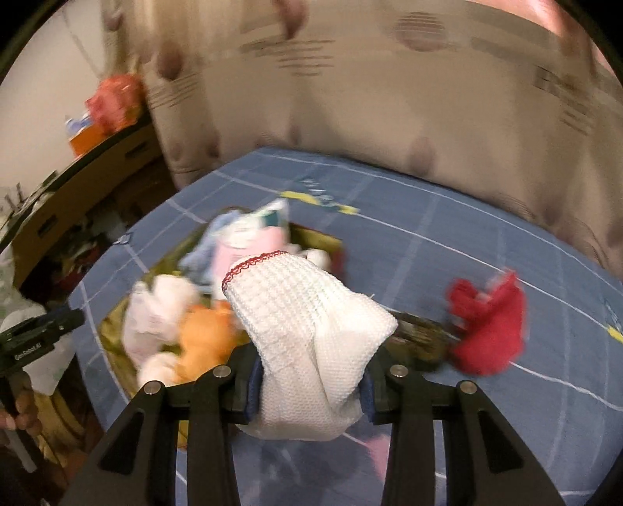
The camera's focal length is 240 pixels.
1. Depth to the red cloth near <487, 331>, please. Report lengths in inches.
6.0 in.
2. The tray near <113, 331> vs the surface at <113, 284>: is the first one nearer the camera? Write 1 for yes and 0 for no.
1
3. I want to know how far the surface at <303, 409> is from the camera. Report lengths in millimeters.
73 mm.
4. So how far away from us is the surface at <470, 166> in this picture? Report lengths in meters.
0.303 m.
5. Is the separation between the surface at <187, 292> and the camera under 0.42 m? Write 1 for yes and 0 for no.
1
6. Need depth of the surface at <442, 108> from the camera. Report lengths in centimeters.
27.2 cm.
